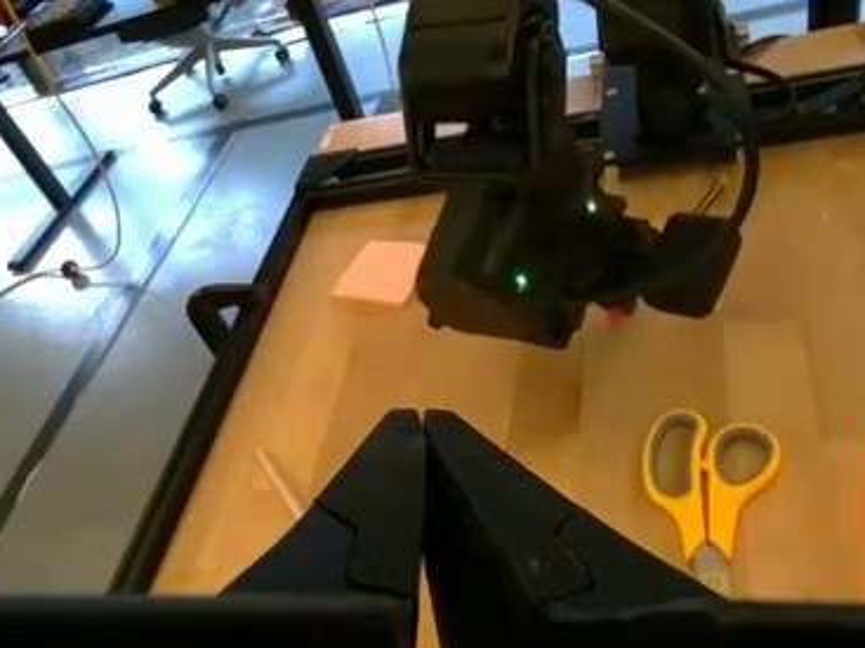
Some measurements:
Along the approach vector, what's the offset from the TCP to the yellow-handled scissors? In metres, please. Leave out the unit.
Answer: 0.298
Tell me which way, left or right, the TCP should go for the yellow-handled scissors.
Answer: right
